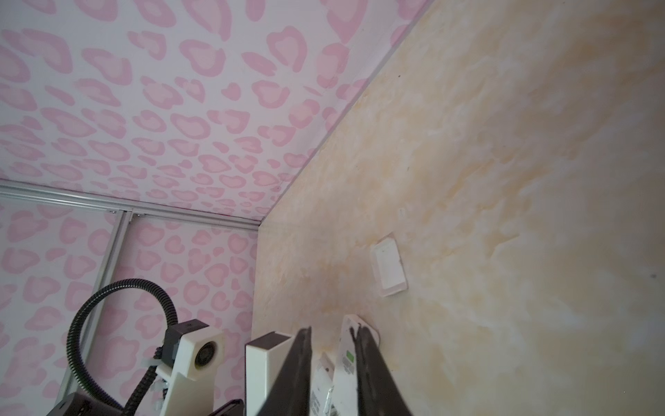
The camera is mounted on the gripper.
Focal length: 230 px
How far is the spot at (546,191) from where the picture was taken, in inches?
6.3 in.

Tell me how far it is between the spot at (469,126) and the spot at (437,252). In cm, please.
11.3 cm.

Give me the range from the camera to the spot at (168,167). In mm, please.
595 mm.

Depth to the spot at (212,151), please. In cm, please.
55.2 cm.

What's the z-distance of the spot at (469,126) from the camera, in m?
0.214 m.

